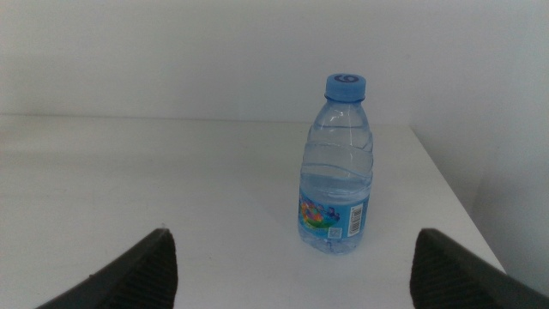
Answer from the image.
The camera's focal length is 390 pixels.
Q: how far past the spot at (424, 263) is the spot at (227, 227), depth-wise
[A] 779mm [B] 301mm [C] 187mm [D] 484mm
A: B
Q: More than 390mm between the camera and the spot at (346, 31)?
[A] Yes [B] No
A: A
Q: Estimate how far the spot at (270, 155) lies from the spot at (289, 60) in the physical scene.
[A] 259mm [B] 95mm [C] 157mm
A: C
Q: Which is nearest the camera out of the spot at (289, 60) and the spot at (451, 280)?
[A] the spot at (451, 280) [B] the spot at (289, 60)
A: A
